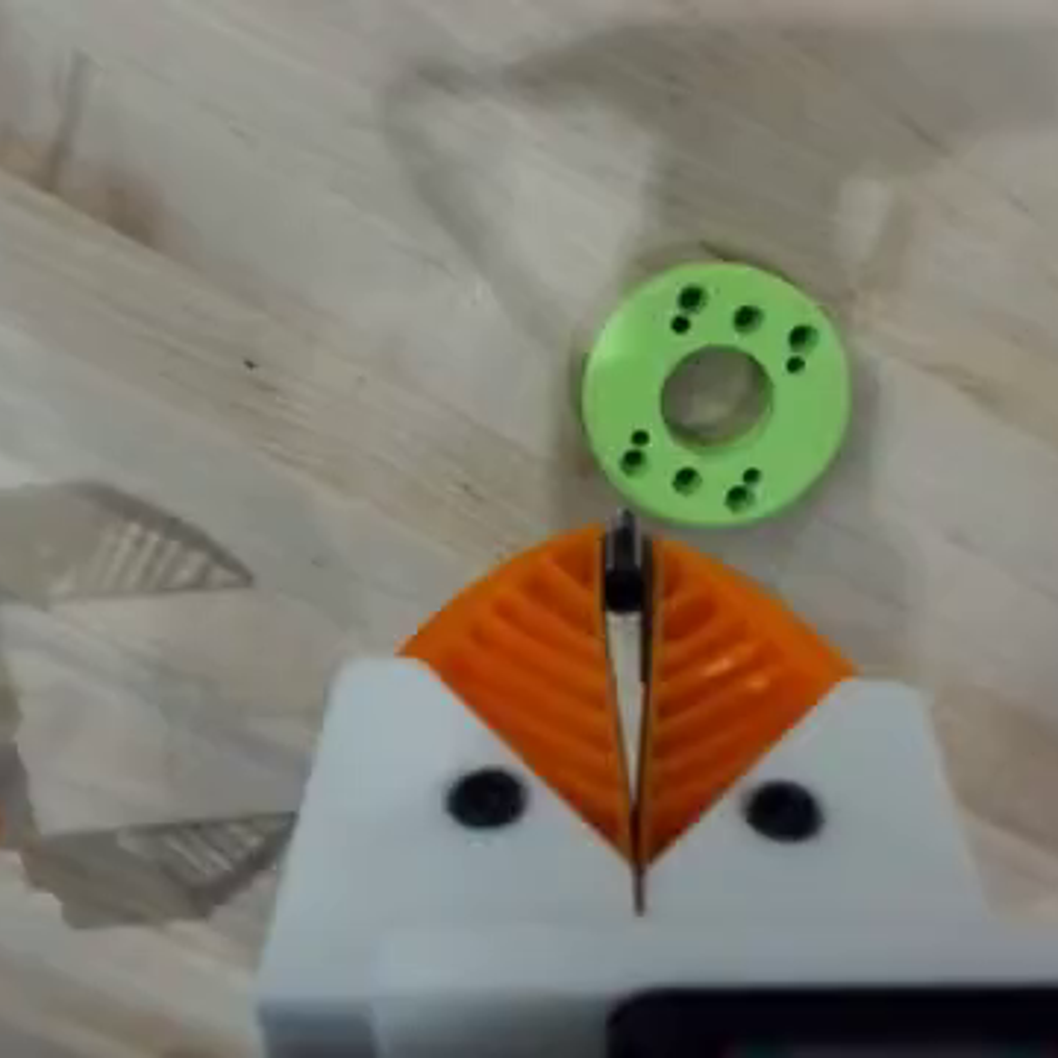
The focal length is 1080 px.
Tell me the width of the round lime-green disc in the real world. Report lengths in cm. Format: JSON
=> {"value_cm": 9}
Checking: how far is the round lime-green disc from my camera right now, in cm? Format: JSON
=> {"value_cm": 34}
